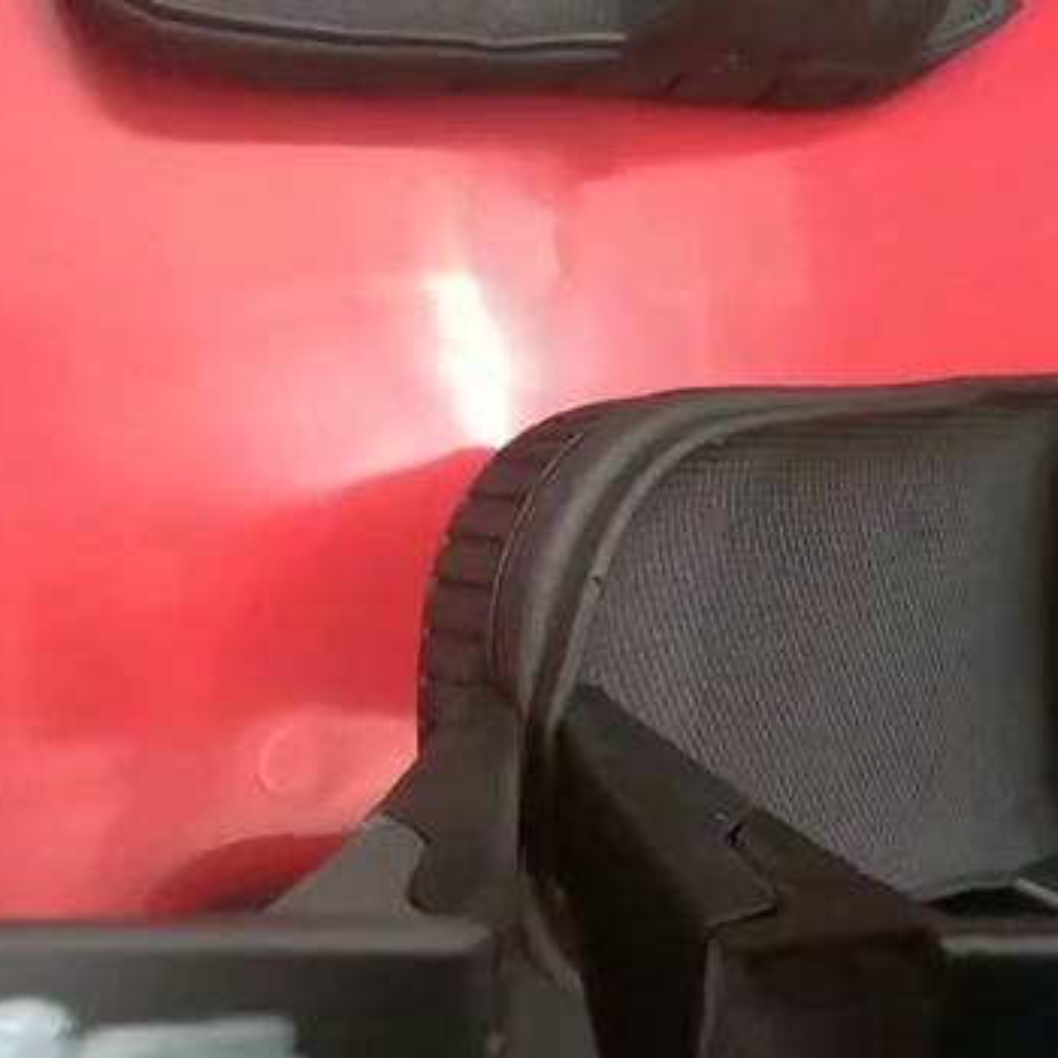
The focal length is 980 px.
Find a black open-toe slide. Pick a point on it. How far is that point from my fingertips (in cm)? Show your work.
Where the fingertips would meet: at (536, 715), depth ≈ 10.9 cm
Black open-toe slide: at (790, 55), depth ≈ 21.6 cm
Ahead = object depth - fingertip depth = 21.6 - 10.9 = 10.7 cm
Right of the fingertips ≈ 6.7 cm
Down from the fingertips ≈ -12.8 cm
Distance = sqrt(ahead^2 + right^2 + down^2) = sqrt(10.7^2 + 6.7^2 + (-12.8)^2) = 18.0 cm
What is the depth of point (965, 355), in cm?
25.2
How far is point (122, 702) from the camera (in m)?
0.206
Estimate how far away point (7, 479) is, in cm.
20.0
